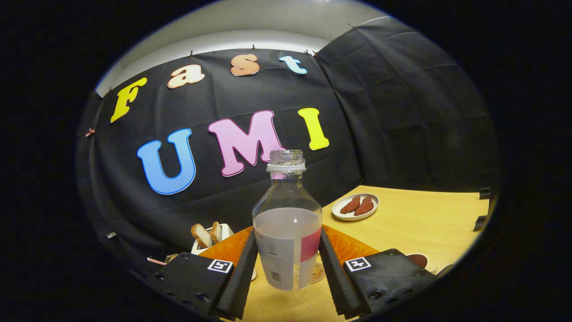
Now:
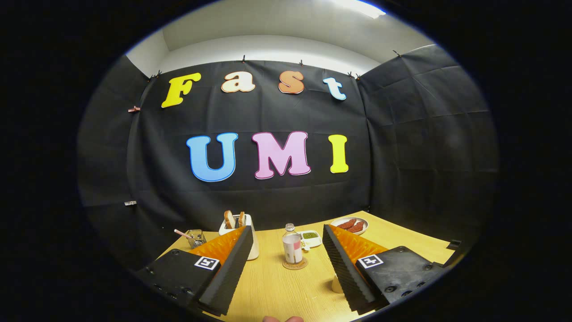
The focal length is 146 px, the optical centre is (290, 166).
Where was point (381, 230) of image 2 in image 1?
[397, 201]
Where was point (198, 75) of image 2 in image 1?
[144, 79]
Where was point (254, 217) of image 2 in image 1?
[233, 225]
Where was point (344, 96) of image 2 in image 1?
[305, 71]
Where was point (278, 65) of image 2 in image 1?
[228, 52]
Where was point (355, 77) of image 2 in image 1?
[312, 54]
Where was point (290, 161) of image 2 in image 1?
[260, 147]
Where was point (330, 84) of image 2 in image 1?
[287, 61]
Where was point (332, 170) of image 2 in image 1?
[312, 147]
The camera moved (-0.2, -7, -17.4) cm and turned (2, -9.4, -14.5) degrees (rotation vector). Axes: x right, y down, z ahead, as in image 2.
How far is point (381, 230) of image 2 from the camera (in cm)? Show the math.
Match in image 1: (397, 201)
Lens distortion: too large to triangulate
Depth by eye: about 55.3 cm
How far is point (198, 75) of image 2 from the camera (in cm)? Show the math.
Match in image 1: (144, 79)
Lens distortion: too large to triangulate
Depth by eye: about 70.6 cm
